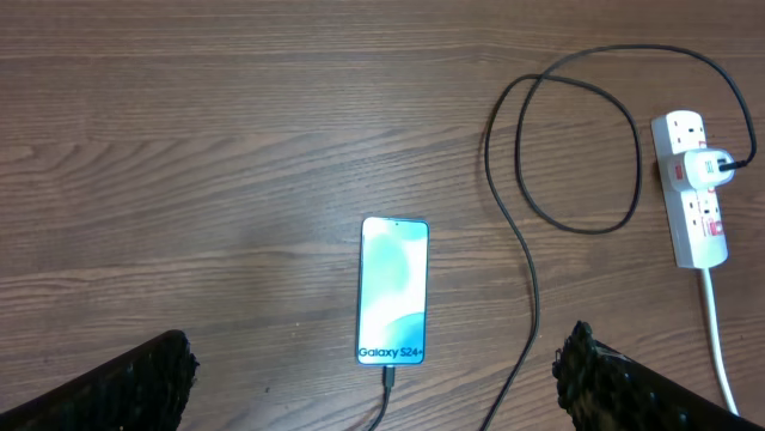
Were the phone swapped with the white plug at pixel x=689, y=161, would the phone move toward the left side of the frame?
1) yes
2) no
Answer: 2)
To keep the white plug from colliding with the phone, which sideways direction in the image should it not be moved, left or right?
1) left
2) right
Answer: 1)
